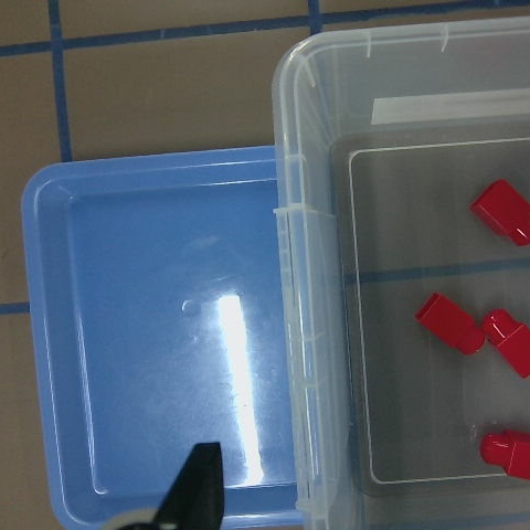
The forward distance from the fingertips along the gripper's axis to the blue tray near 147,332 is 31.4 centimeters.
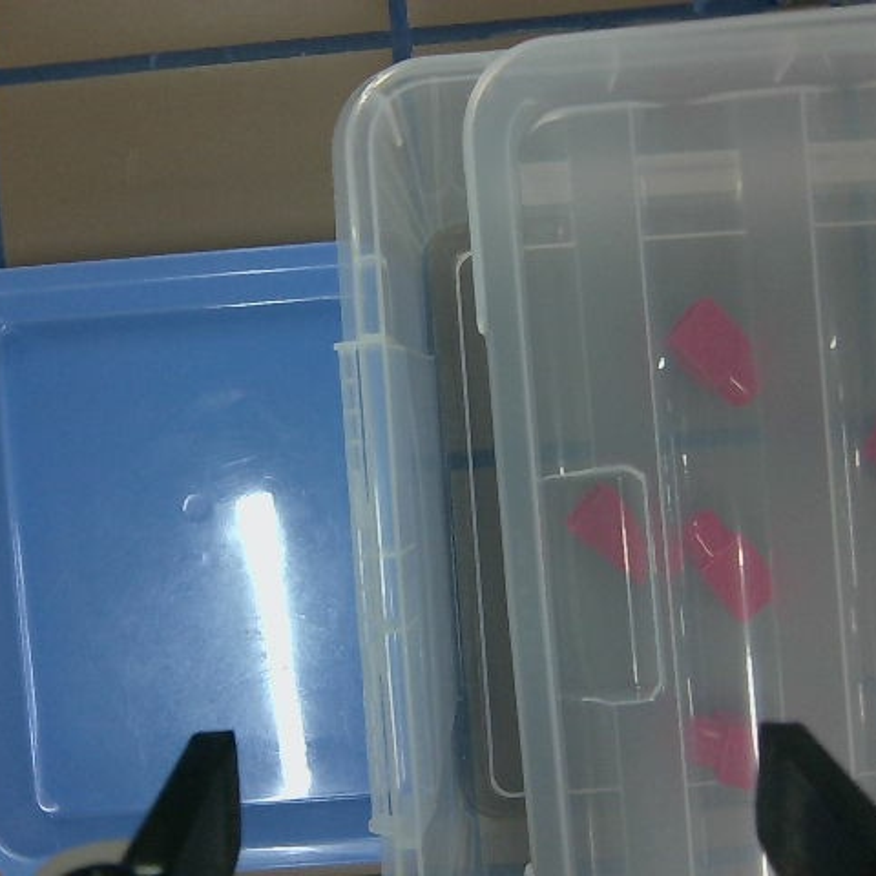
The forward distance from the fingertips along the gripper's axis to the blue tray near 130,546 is 31.9 centimeters.
